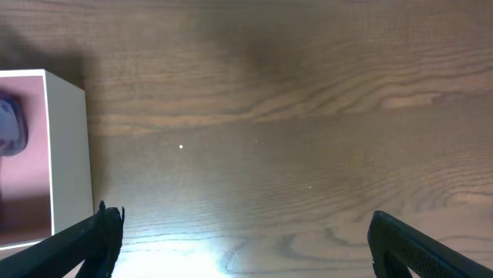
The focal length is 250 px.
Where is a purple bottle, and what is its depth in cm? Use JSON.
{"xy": [12, 122], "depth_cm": 33.1}
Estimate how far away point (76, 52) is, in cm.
37.2
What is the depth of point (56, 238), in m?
0.07
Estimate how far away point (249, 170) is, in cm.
39.0
